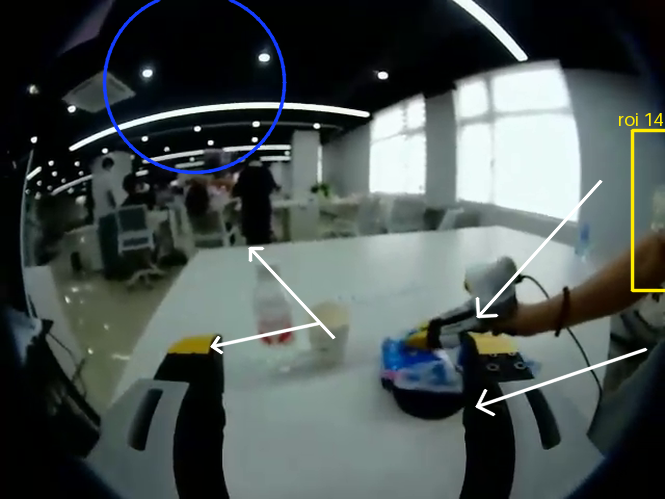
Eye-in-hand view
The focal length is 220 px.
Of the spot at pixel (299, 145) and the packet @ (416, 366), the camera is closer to the packet @ (416, 366).
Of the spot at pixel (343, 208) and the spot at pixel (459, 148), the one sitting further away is the spot at pixel (343, 208).
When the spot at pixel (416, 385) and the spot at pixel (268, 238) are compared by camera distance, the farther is the spot at pixel (268, 238).
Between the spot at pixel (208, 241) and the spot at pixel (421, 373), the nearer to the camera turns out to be the spot at pixel (421, 373).
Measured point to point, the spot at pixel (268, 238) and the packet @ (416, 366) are 8.4 feet apart.
